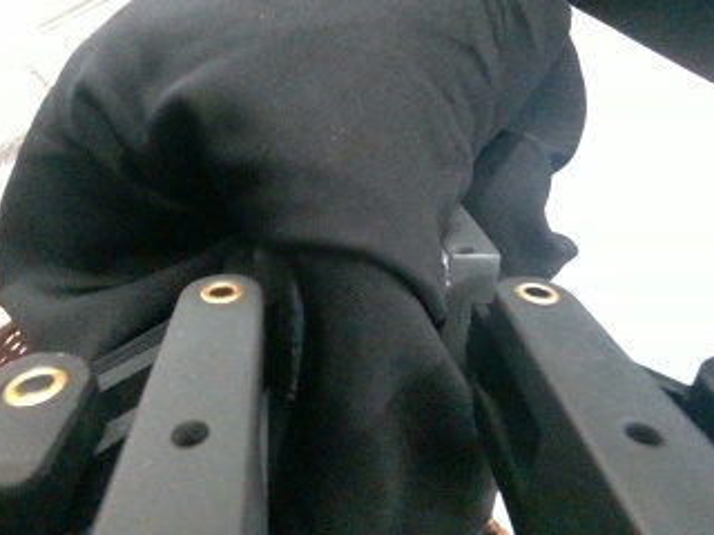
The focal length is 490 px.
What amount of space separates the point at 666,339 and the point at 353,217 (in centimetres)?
41.9

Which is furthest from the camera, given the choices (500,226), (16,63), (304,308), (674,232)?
(16,63)

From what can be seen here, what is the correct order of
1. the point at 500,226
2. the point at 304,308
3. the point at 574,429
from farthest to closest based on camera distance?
the point at 500,226 → the point at 304,308 → the point at 574,429

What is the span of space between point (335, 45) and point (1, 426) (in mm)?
80

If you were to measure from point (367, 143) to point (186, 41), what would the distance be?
0.040 meters

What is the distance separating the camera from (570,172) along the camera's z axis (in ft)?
1.580

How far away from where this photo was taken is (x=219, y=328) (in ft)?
0.223

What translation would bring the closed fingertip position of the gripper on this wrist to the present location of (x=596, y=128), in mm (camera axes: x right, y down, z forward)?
(248, -139, 406)

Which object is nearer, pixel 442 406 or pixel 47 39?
pixel 442 406

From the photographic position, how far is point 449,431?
8.6 cm

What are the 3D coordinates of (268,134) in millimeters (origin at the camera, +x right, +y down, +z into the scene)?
(-15, -23, 83)

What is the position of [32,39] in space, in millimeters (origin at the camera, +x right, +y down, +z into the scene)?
(-966, -681, 1361)

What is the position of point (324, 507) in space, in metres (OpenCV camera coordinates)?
(-0.006, 0.041, 0.082)

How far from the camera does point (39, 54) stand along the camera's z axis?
1.346 metres

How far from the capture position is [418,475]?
0.276 ft

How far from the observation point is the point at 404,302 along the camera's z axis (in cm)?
8.3

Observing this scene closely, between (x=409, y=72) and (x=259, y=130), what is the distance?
0.106ft

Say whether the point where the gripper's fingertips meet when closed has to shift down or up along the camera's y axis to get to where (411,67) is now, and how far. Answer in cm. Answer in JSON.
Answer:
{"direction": "up", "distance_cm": 3.4}

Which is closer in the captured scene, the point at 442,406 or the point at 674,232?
the point at 442,406

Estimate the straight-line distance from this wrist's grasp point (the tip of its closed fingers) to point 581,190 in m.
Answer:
0.428

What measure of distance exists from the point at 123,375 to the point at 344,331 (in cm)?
3.5

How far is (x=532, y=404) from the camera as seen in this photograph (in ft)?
0.221

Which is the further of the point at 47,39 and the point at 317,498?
the point at 47,39

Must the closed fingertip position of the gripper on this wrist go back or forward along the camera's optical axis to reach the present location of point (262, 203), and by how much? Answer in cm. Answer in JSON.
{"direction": "back", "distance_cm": 2.5}

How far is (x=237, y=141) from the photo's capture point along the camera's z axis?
8.3 cm

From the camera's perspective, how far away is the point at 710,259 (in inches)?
17.79

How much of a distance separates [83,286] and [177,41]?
56 mm
